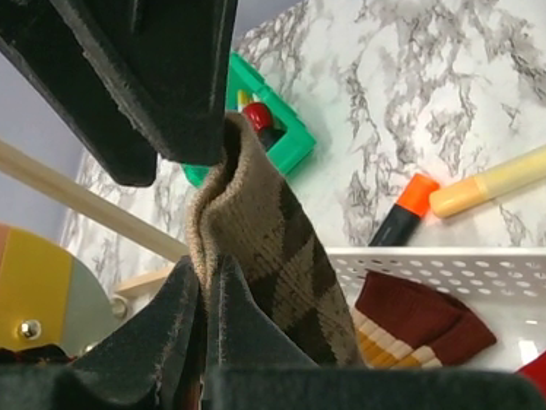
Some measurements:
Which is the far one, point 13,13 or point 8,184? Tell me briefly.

Looks like point 8,184.

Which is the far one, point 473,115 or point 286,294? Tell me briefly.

Looks like point 473,115.

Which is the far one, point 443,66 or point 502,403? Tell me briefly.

Looks like point 443,66.

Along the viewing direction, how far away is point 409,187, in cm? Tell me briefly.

Roughly 49.6 cm.

